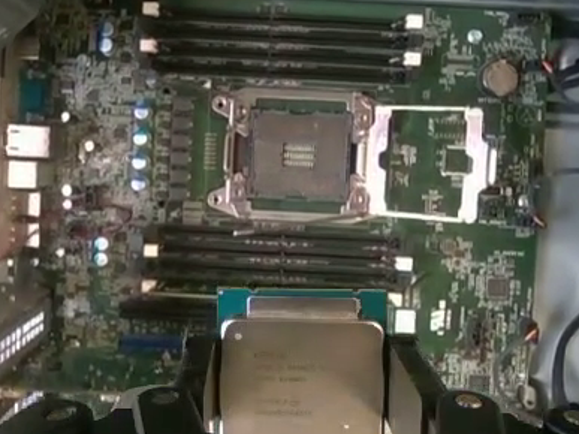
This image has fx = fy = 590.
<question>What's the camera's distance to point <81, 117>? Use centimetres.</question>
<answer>About 33.8 centimetres.</answer>
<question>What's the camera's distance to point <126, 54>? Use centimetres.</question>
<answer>About 33.5 centimetres.</answer>
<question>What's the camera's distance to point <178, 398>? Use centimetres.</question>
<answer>About 11.3 centimetres.</answer>
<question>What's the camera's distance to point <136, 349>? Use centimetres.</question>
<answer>About 34.1 centimetres.</answer>
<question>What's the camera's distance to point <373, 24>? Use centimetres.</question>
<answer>About 33.7 centimetres.</answer>
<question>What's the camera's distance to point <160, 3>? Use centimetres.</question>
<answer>About 32.2 centimetres.</answer>
